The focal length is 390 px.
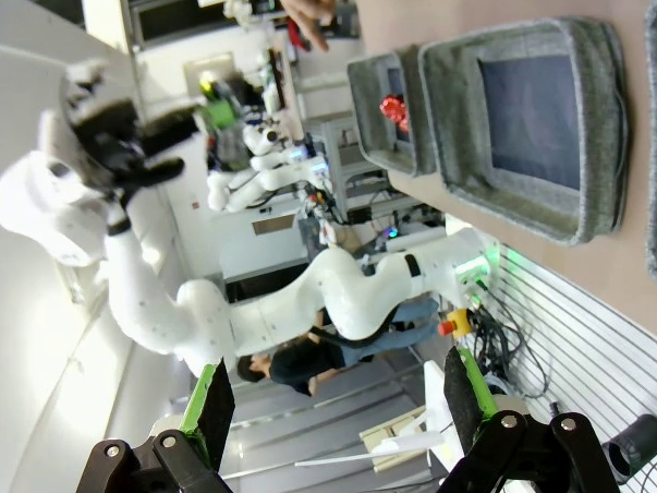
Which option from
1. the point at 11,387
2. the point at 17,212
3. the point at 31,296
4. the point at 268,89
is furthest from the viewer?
the point at 268,89

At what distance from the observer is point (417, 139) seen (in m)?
0.619

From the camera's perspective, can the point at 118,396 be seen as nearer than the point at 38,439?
No

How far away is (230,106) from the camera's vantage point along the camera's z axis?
0.406 m

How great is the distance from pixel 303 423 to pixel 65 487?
2.820m

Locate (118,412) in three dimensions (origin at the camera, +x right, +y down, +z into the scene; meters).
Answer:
(-1.599, 1.250, 2.551)

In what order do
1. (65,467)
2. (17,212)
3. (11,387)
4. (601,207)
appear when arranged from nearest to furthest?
(601,207), (17,212), (11,387), (65,467)

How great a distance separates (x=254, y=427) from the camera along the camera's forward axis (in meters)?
4.036

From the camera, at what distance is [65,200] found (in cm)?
41.8

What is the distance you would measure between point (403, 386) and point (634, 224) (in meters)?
4.285

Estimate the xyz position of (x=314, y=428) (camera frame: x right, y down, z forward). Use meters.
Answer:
(-0.150, 1.942, 3.979)

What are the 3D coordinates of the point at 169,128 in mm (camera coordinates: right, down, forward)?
(-170, -128, 392)

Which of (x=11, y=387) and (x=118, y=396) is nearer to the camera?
(x=11, y=387)

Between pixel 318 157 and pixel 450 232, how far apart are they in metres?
1.370

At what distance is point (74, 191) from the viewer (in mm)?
400

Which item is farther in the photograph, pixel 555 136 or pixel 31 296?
pixel 31 296

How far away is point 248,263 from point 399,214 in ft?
12.885

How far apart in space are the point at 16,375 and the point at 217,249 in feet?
15.402

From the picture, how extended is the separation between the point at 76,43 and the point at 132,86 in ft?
7.057

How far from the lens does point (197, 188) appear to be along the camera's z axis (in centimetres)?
581.6

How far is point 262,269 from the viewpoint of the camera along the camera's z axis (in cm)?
619.2

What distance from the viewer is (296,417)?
4110 mm

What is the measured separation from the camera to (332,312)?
82.5 centimetres
